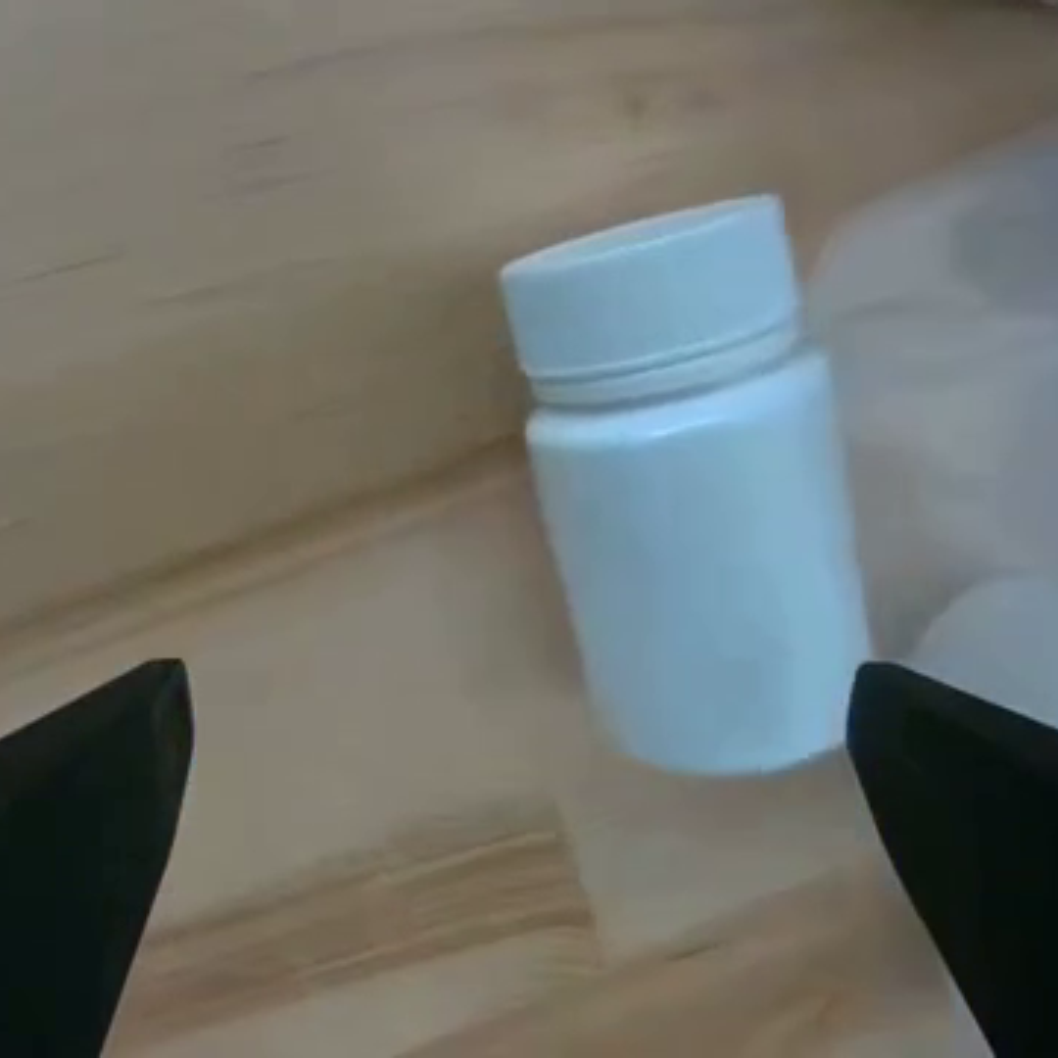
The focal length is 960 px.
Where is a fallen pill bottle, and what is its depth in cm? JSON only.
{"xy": [695, 486], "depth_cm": 12.5}
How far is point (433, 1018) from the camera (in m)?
0.192
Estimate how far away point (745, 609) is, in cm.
13.0
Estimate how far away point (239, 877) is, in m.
0.175
